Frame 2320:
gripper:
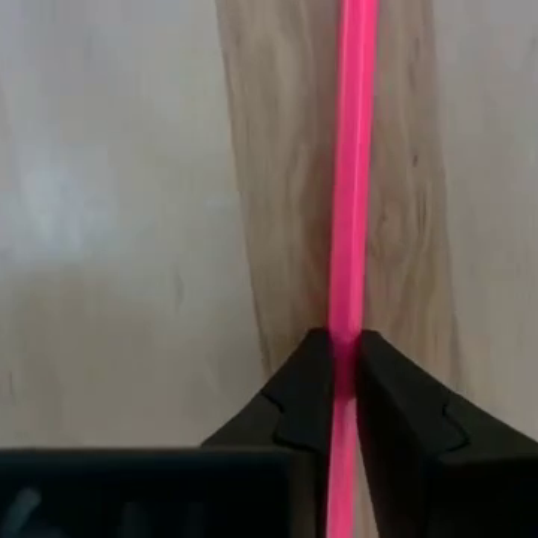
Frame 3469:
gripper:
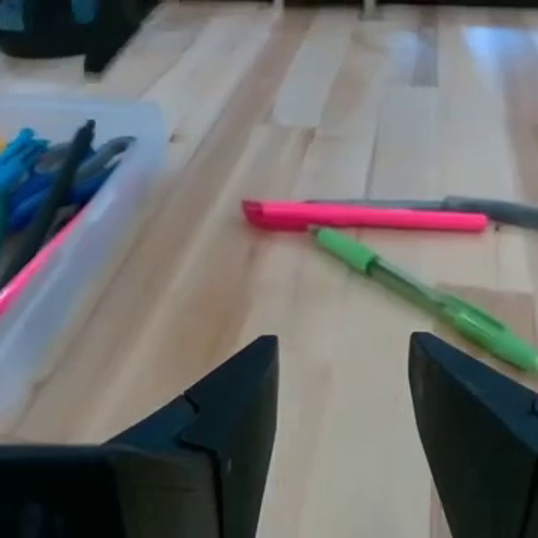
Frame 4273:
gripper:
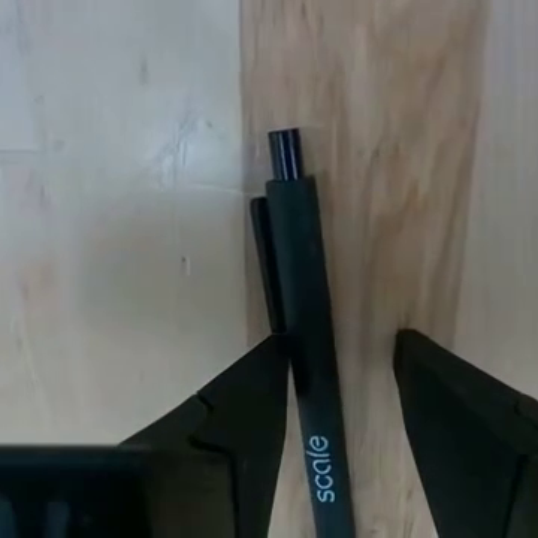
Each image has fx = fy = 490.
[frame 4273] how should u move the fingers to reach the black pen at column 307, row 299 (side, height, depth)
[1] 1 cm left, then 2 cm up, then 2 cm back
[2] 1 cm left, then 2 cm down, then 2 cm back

[1] 1 cm left, then 2 cm up, then 2 cm back

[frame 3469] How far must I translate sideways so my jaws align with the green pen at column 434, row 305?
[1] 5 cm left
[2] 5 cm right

[2] 5 cm right

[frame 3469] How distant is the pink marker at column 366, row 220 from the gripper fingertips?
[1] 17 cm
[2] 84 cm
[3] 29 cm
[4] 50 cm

[1] 17 cm

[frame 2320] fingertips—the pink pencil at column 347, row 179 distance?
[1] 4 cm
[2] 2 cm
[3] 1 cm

[1] 4 cm

